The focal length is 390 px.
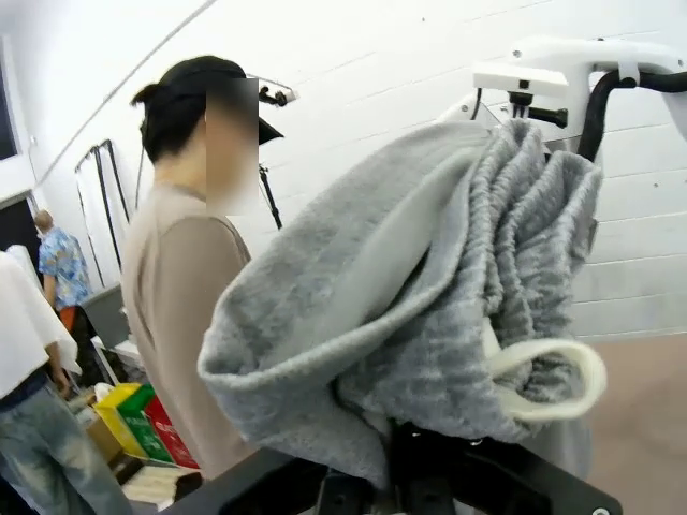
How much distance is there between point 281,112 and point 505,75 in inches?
77.14

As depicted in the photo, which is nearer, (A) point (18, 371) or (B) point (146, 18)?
(A) point (18, 371)

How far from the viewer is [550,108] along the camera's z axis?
276 mm

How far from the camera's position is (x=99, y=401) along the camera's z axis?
2.107m

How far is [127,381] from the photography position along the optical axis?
275.5 centimetres

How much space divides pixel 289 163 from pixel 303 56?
0.610 m

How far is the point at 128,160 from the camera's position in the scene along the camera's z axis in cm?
289.1

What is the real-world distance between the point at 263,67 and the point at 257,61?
0.061 meters

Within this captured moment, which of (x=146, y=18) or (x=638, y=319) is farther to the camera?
(x=146, y=18)

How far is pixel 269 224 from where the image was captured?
239.8cm

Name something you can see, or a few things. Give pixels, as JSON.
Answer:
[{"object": "waistband", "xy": [472, 290]}]

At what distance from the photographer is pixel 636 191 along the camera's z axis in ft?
4.352

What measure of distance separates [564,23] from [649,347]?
54.93 inches

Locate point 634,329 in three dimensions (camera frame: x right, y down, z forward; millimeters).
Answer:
(1458, 338, 1517)

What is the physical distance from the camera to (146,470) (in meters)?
1.985

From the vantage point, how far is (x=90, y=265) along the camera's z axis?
377.0 centimetres

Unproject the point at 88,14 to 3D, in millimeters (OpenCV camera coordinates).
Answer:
(-2326, -2276, 2472)

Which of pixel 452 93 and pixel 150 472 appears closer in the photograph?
pixel 452 93
